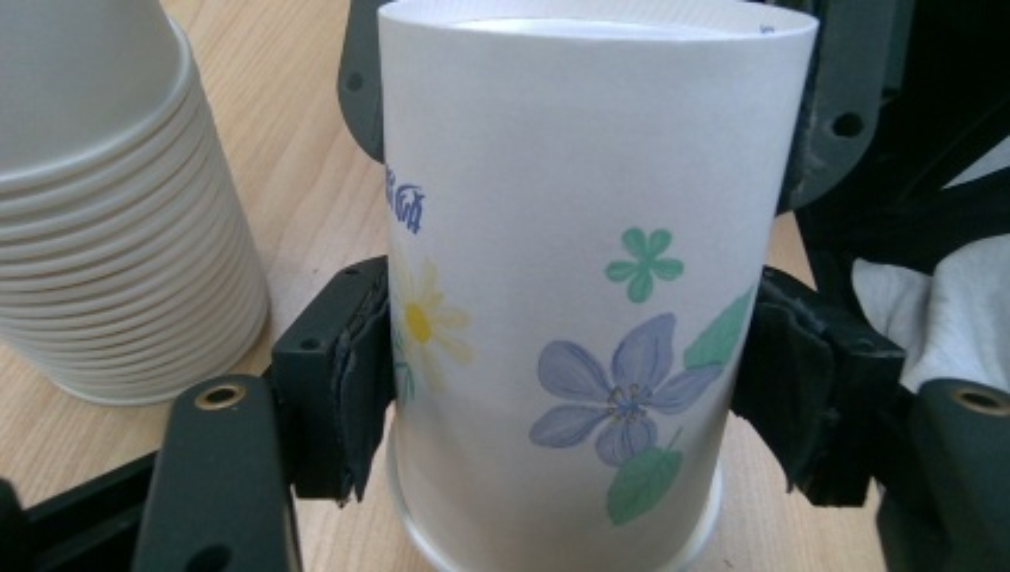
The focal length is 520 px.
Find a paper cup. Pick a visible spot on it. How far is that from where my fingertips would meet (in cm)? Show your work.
Where the fingertips would meet: at (551, 315), depth ≈ 11.2 cm
Paper cup: at (591, 117), depth ≈ 4.5 cm
Forward = object depth − fingertip depth = 4.5 − 11.2 = -6.7 cm
Right of the fingertips ≈ -0.3 cm
Down from the fingertips ≈ -2.1 cm
Straight-line distance = √(forward² + right² + down²) = √((-6.7)² + (-0.3)² + (-2.1)²) = 7.0 cm
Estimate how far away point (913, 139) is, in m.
0.356
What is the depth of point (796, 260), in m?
0.252
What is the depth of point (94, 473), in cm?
15.0
